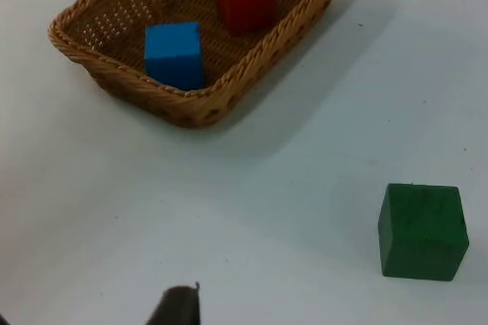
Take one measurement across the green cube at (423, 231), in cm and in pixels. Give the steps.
Physical size ≈ 6.7 cm
Edge pixels: (421, 279), (426, 185)
Apparent size = √((426 - 421)² + (279 - 185)²) = 94 px
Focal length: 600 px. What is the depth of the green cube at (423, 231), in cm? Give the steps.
Depth = focal length · physical size / apparent size = 600 · 6.7 / 94 = 42.8 cm
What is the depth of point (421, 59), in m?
0.59
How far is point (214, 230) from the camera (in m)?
0.47
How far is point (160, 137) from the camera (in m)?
0.54
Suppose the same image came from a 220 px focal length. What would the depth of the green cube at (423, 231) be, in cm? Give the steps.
Depth = focal length · physical size / apparent size = 220 · 6.7 / 94 = 15.7 cm
